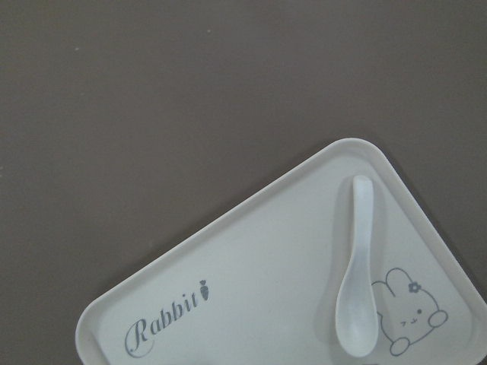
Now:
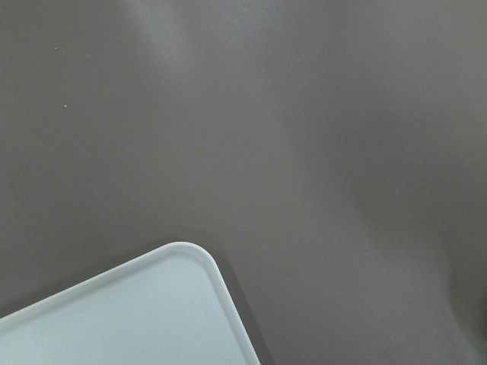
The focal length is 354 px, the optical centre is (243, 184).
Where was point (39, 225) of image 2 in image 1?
[196, 148]
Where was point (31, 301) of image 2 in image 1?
[207, 217]
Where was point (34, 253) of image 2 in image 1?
[199, 174]
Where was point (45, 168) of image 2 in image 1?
[188, 93]
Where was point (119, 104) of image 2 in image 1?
[240, 16]
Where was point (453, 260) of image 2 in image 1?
out of view
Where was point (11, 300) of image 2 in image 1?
[189, 220]
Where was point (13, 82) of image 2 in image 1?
[137, 17]
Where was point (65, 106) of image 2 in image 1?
[191, 29]
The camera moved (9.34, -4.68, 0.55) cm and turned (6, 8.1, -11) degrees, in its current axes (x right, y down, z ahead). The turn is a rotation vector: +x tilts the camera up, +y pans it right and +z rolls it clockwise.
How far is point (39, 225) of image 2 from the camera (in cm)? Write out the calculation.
Match in image 1: (196, 148)
Lens distortion: small
Without the rotation = (196, 148) rotated by (-6, -8.1, 11) degrees = (149, 171)
Disparity in x = 149 - 39 = 110 px
Pixels from centre = 149 - 243 = -94 px
Depth = (focal length * move right - pixels from centre * move ahead) / disparity = (354 * 9.34 - (-94) * 0.55) / 110 = (3306.36 - (-51.7)) / 110 = 3358.06 / 110 = 30.5 cm
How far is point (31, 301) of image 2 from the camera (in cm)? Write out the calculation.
Match in image 1: (207, 217)
Lens distortion: small
Without the rotation = (207, 217) rotated by (-6, -8.1, 11) degrees = (145, 243)
Disparity in x = 145 - 31 = 114 px
Pixels from centre = 145 - 243 = -98 px
Depth = (focal length * move right - pixels from centre * move ahead) / disparity = (354 * 9.34 - (-98) * 0.55) / 114 = (3306.36 - (-53.9)) / 114 = 3360.26 / 114 = 29.5 cm
